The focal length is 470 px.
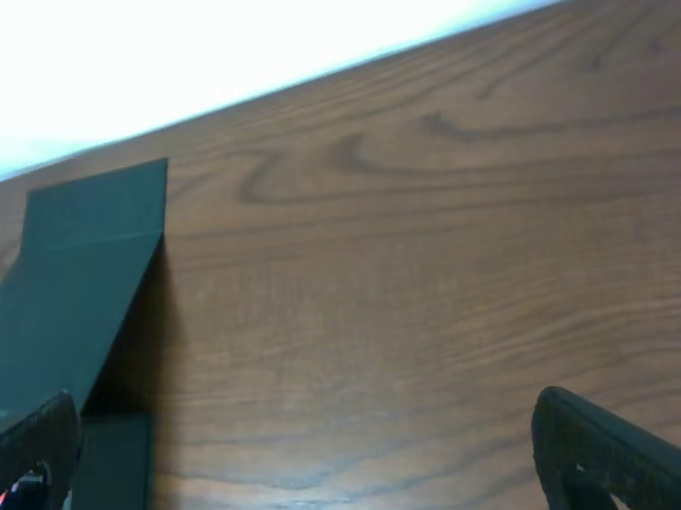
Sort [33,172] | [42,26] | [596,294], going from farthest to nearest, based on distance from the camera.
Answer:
[33,172] → [42,26] → [596,294]

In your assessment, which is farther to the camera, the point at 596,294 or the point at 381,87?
the point at 381,87

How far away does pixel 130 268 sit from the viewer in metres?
0.412

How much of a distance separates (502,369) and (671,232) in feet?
0.436

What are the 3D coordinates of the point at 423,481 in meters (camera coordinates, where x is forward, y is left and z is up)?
(0.319, -0.055, -0.152)

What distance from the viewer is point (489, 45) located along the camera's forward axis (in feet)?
1.228

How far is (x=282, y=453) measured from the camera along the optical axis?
13.88 inches

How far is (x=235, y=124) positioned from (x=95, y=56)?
134mm

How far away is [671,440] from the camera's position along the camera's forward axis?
283mm

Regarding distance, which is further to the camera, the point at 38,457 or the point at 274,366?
the point at 274,366

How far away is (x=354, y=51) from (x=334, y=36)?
0.023 metres

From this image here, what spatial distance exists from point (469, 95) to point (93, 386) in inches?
14.26

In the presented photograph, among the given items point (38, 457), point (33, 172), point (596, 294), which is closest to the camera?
point (38, 457)

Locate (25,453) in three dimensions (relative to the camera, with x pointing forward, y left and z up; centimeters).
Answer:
(7.5, 5.4, -3.4)

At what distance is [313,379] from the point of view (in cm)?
35.8

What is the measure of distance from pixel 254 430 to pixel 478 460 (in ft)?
0.542

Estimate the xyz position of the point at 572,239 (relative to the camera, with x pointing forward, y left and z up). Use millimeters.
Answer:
(324, -152, 10)

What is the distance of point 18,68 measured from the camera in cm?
39.4

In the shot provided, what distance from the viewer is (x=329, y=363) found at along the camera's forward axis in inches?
14.05

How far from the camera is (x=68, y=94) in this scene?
43.1cm

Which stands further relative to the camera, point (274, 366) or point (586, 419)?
point (274, 366)

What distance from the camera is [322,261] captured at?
0.378m

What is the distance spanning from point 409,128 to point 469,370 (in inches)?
7.48
